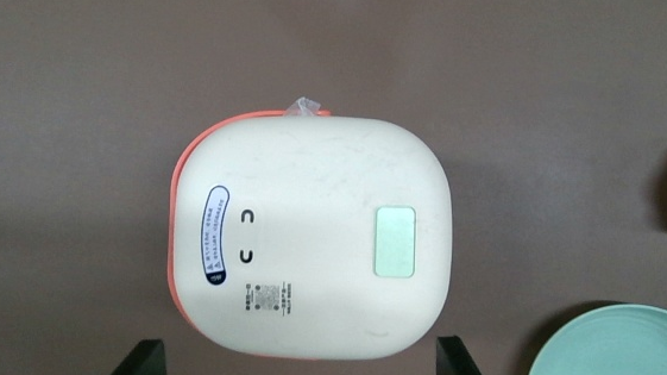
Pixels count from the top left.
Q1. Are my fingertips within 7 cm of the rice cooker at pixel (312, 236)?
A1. Nope

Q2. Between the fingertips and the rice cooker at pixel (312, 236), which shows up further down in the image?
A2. The fingertips

